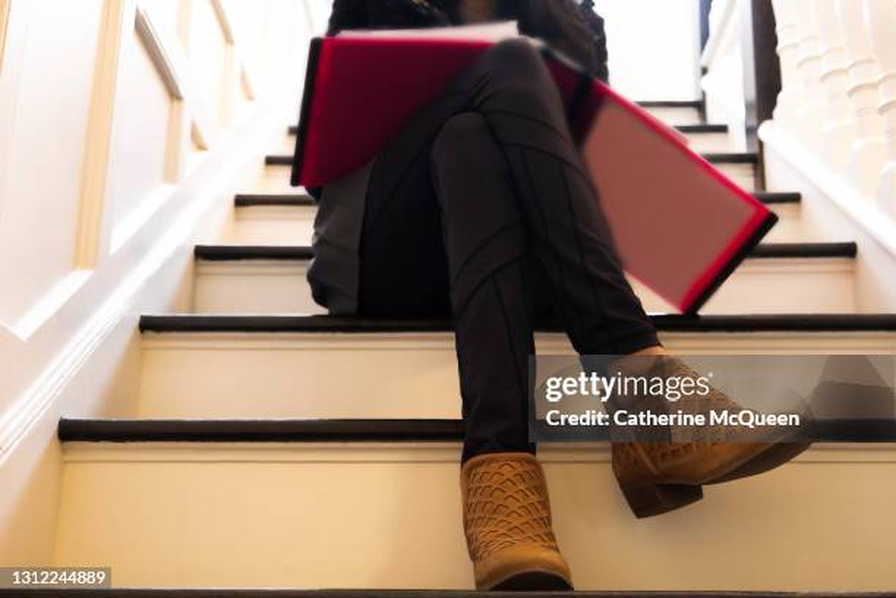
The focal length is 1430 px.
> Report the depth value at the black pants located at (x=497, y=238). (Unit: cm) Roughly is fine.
159
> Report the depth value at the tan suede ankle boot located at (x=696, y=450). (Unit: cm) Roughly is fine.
144
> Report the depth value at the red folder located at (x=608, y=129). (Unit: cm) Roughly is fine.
178
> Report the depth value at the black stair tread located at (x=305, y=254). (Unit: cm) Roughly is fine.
212
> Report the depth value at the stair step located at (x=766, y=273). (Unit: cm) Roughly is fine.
212
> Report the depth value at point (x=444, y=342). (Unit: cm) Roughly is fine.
182
